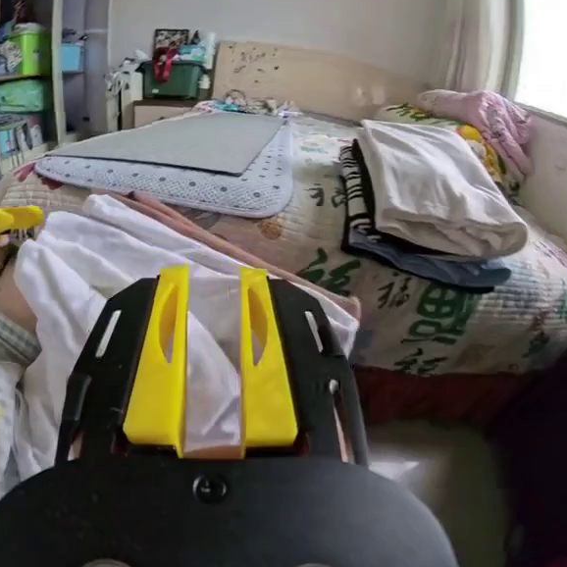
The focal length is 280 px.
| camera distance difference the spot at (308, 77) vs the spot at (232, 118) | 1.1 meters |
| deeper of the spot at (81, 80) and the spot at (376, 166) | the spot at (81, 80) |
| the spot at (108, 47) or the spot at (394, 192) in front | the spot at (394, 192) |
